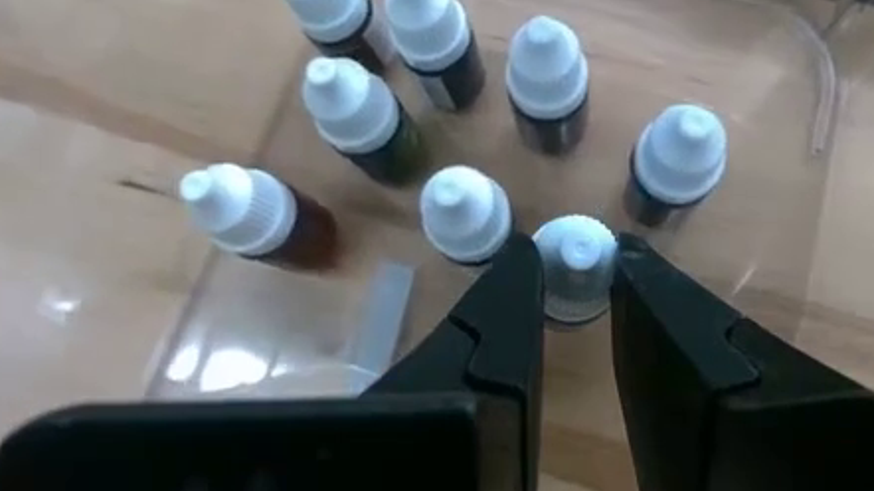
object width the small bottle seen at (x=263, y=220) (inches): 0.7
